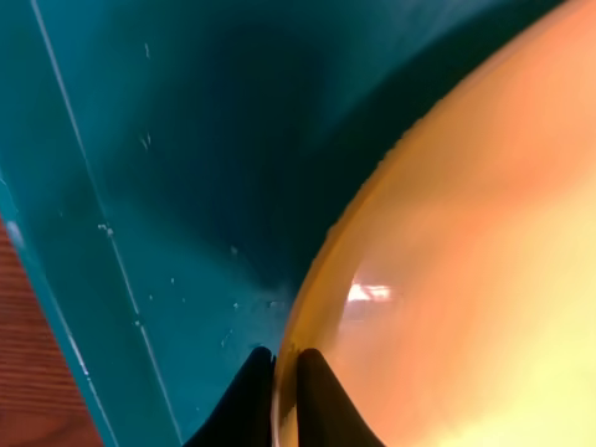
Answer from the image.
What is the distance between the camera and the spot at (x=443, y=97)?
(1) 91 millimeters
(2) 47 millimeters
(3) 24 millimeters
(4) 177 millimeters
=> 1
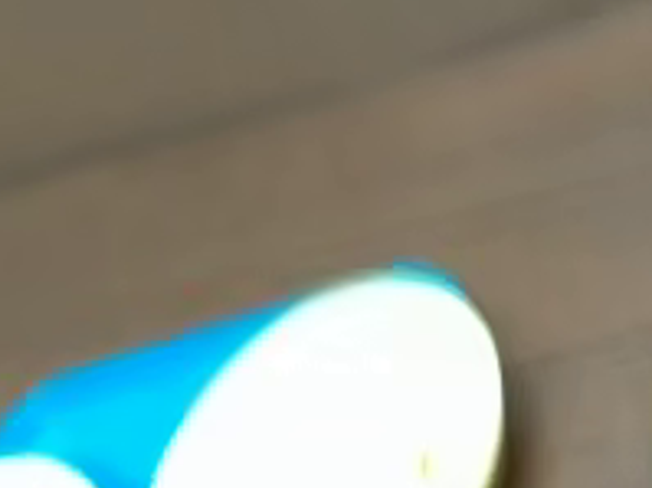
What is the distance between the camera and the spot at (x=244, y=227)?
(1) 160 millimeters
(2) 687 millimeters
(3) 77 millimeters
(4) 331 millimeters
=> 2
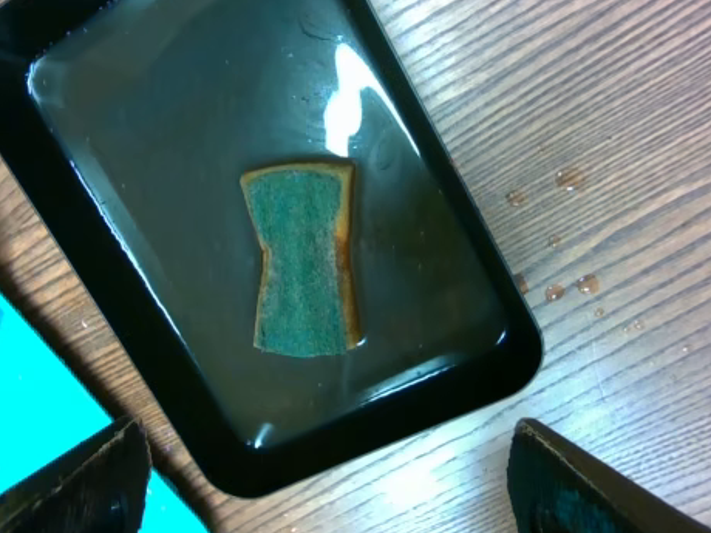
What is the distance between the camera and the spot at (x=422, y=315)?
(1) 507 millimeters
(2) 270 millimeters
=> 2
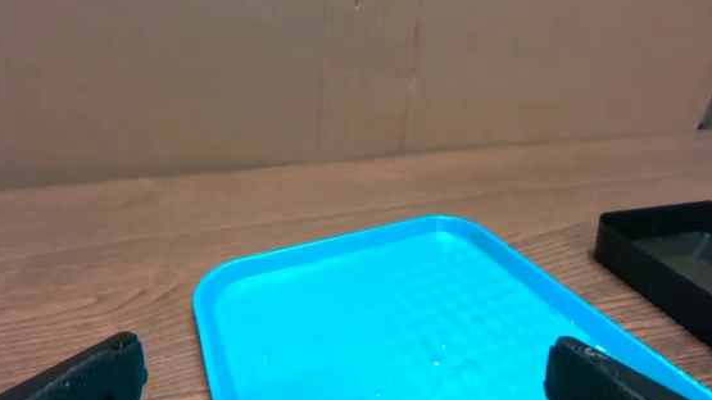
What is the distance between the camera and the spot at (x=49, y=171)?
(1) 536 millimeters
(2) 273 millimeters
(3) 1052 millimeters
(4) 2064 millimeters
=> 1
